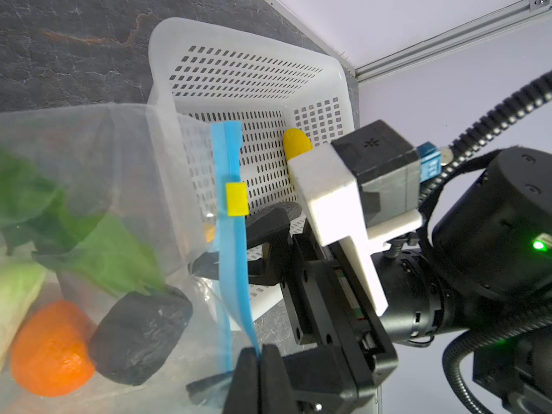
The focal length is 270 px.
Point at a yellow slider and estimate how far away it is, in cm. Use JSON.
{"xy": [237, 199], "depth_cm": 9.3}
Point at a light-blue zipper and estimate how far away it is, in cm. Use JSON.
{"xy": [229, 239], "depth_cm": 9.5}
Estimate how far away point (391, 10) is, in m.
0.562
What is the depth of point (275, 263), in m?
0.208
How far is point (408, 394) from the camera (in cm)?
74.7
